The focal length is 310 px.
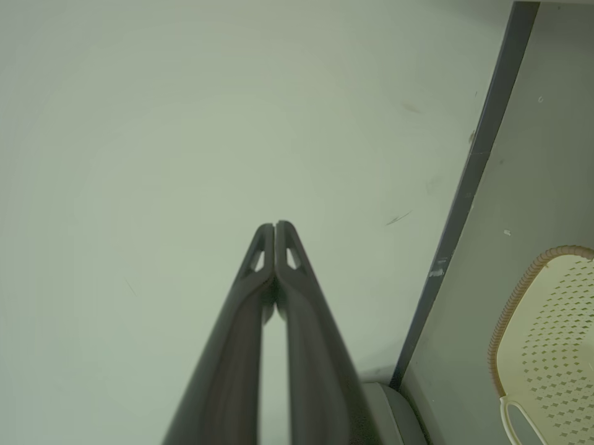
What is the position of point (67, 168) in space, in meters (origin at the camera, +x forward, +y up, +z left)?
(0.457, 0.089, 0.373)

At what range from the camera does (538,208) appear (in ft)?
1.746

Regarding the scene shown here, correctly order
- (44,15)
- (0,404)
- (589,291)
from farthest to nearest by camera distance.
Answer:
(0,404), (589,291), (44,15)

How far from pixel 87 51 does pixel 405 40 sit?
47.7 centimetres

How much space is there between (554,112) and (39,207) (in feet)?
2.751

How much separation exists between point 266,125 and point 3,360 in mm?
749

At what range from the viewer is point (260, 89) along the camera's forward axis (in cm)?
48.8

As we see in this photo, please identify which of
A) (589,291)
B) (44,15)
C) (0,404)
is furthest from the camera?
(0,404)

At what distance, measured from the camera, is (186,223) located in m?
0.575

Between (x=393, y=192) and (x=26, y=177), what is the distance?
0.672m

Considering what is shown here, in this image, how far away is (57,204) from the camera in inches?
19.16

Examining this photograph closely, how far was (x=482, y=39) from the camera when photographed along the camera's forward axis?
0.536m

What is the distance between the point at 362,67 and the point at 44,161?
1.770ft

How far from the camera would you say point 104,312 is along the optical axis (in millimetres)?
628

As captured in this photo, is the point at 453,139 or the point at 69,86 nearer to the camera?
the point at 69,86

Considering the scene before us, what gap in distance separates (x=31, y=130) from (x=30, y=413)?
0.715 m

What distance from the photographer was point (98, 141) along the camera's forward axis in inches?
17.81

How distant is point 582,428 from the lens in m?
0.428

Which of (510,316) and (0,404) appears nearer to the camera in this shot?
(510,316)

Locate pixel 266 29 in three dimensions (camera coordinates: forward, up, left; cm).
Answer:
(43.6, 27.9, 4.3)

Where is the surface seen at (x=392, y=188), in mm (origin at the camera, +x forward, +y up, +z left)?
(653, 69, -193)

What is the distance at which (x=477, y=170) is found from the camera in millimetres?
649

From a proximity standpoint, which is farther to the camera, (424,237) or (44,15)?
(424,237)
